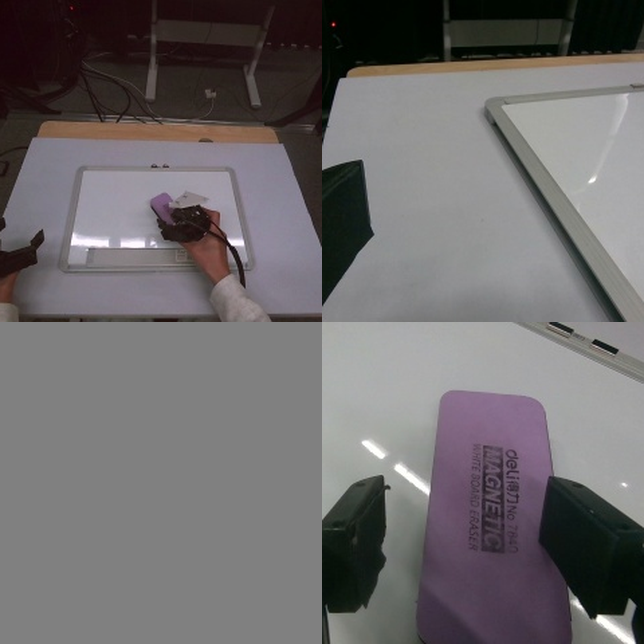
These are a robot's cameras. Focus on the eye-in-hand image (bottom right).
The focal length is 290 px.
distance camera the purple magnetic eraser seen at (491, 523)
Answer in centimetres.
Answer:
~9.3cm
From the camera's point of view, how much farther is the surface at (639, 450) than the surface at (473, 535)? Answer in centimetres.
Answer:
~9.0cm
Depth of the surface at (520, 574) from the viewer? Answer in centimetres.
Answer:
~8.7cm
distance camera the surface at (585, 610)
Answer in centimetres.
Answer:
~7.9cm
